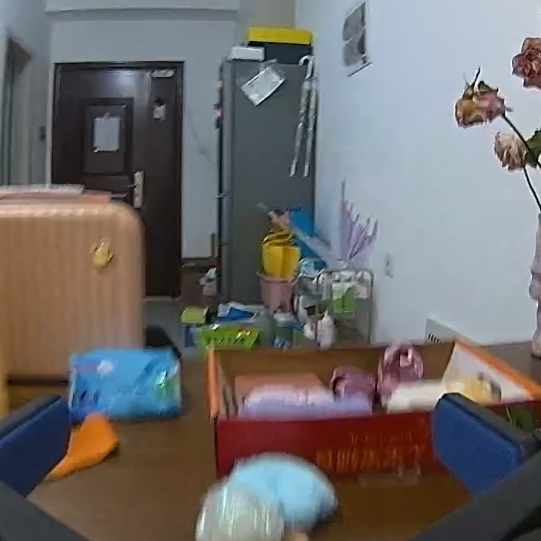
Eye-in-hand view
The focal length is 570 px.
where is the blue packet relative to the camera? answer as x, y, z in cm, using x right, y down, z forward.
(-14.2, 14.1, 61.4)
